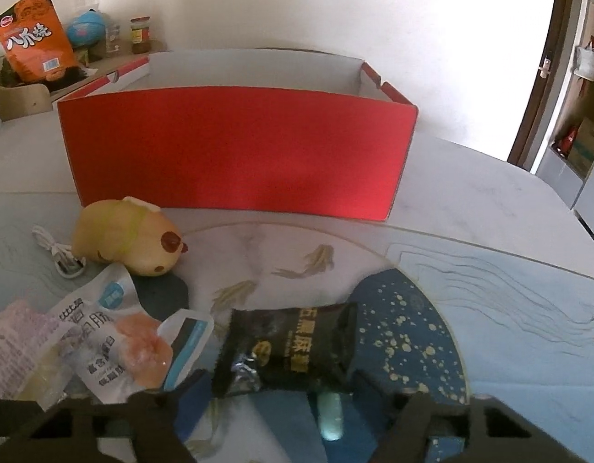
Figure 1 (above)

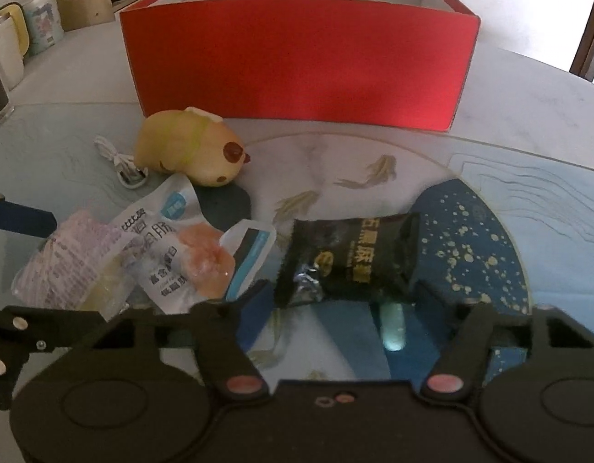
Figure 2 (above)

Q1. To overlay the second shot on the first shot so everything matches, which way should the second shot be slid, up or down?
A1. Down

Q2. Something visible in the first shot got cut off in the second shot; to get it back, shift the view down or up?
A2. Up

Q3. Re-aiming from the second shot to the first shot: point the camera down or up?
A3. Up

